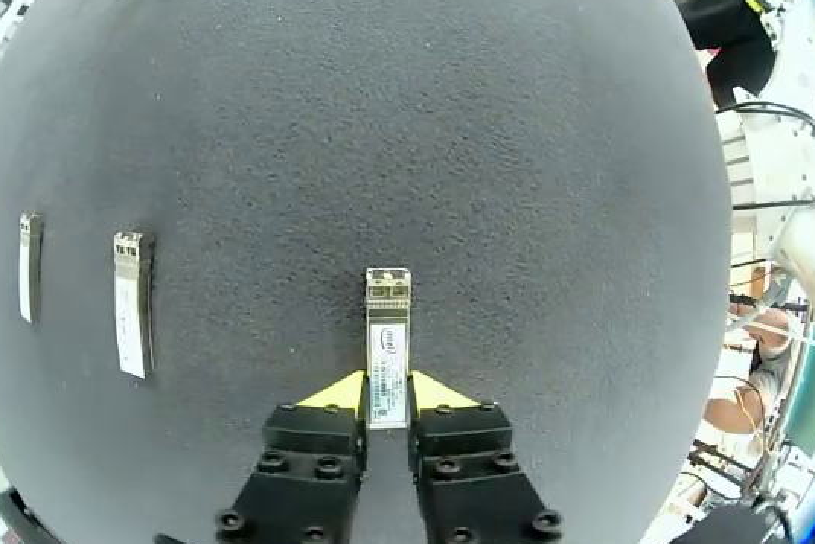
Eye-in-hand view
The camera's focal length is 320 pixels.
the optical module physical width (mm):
14
